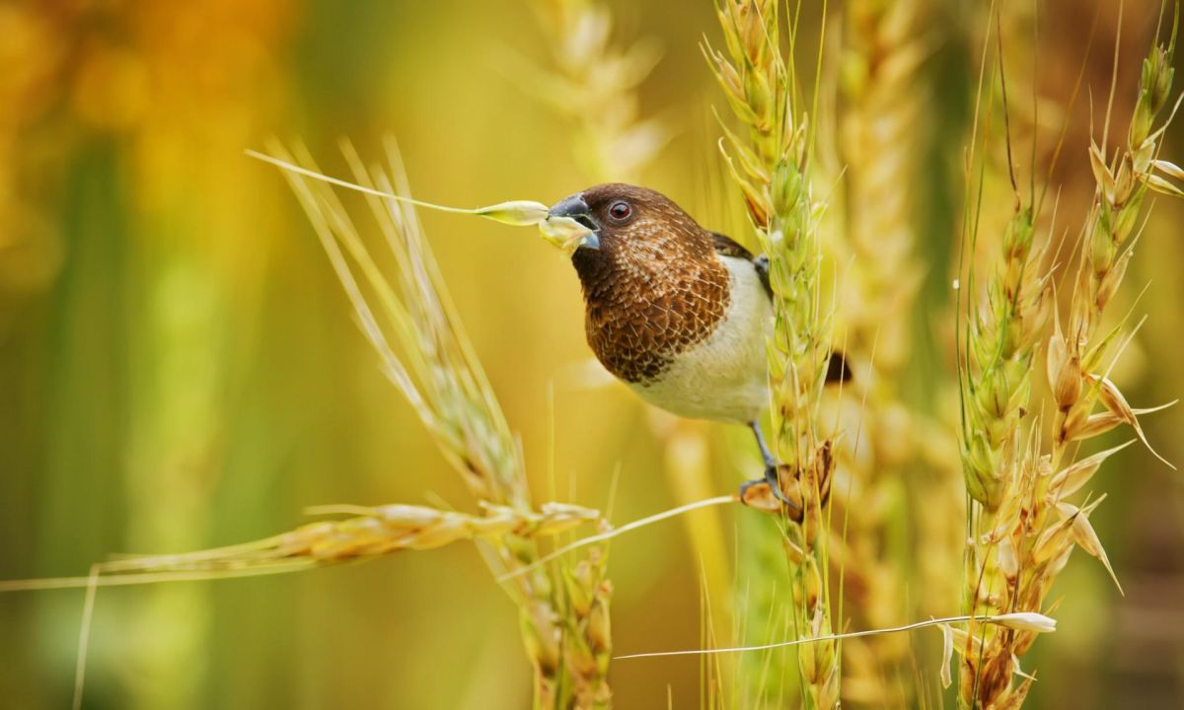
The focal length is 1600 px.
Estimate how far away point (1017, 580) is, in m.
0.321
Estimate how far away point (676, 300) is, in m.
0.357
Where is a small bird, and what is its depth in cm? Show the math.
Position in the image: (676, 309)
Opposite edges: (586, 190), (789, 503)
Size in the image = sqrt((789 - 586)^2 + (503 - 190)^2) = 373 px
Real size: about 8.3 cm
Depth = focal length * real size / size in the image = 1600 * 8.3 / 373 = 35.6 cm
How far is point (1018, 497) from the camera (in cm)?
31.6
